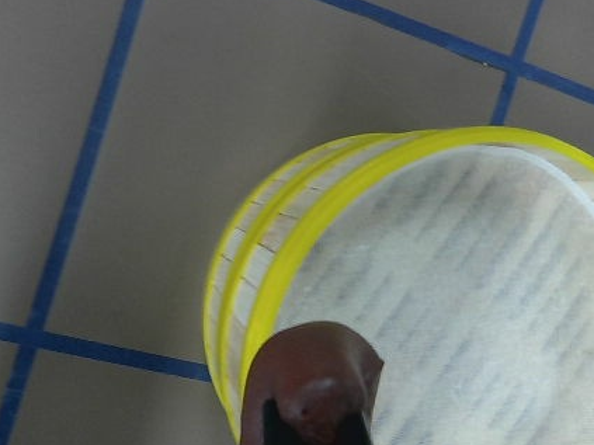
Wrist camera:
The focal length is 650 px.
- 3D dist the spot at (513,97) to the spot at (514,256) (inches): 5.5
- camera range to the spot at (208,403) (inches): 15.5
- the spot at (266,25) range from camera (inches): 15.1
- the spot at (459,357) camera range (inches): 13.5
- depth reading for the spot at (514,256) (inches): 13.6
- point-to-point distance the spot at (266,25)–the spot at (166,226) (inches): 5.2
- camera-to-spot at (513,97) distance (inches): 17.2
